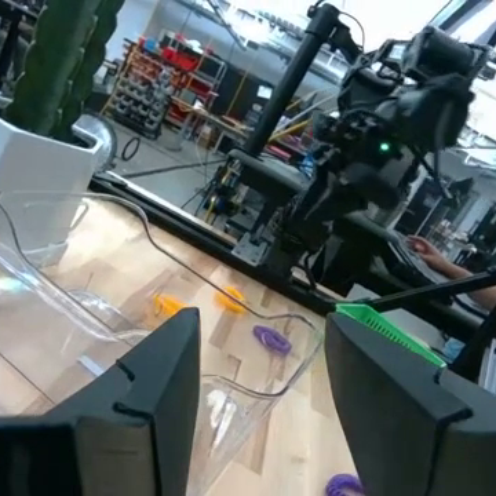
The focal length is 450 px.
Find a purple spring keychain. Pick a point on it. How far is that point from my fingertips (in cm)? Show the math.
Where the fingertips would meet: at (269, 330), depth ≈ 11.0 cm
Purple spring keychain: at (272, 339), depth ≈ 50.4 cm
Forward = object depth - fingertip depth = 50.4 - 11.0 = 39.4 cm
Right of the fingertips ≈ 3.9 cm
Down from the fingertips ≈ 8.0 cm
Straight-line distance = √(forward² + right² + down²) = √(39.4² + 3.9² + 8.0²) = 40.4 cm
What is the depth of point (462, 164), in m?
3.82
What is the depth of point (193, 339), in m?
0.09
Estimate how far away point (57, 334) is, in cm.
32.2
